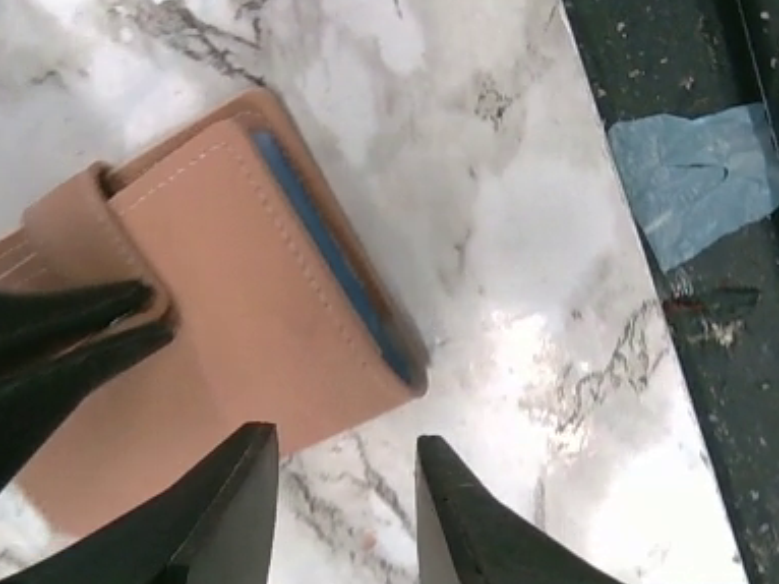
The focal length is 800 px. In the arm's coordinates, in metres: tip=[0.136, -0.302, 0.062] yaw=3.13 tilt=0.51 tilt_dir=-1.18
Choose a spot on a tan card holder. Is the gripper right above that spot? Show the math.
Tan card holder: pixel (293, 344)
Where the gripper would land: (377, 382)
Gap right in the image ≈ -0.018 m
Gap up in the image ≈ 0.008 m
Image right, in the arm's axes = (cos(yaw), sin(yaw)) = (cos(3.13), sin(3.13)) = (-1.000, 0.012)
Image up, in the arm's axes = (-sin(yaw), cos(yaw)) = (-0.012, -1.000)
Move = gap right * image right + gap up * image up = -0.018 * (-1.000, 0.012) + 0.008 * (-0.012, -1.000) = (0.018, -0.008) m
Target = tip + move = (0.136, -0.302) + (0.018, -0.008) = (0.154, -0.310) m
Distance to move = sqrt(0.018^2 + (-0.008)^2) = 0.01970 m
Lined up (within 0.02 m)? 0.01970 < 0.02, so yes
